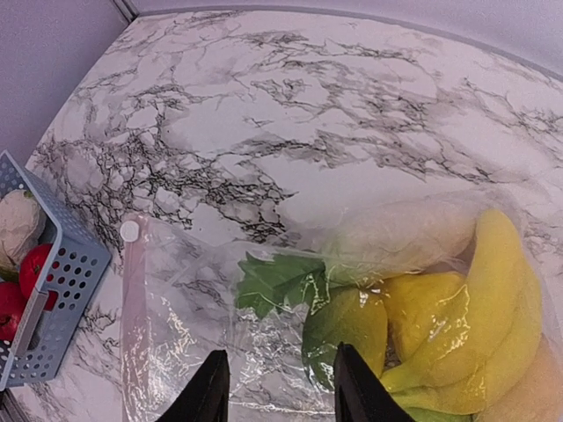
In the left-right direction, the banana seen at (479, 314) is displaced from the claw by 4.0 inches to the right.
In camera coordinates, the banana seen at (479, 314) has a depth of 4.8 inches.
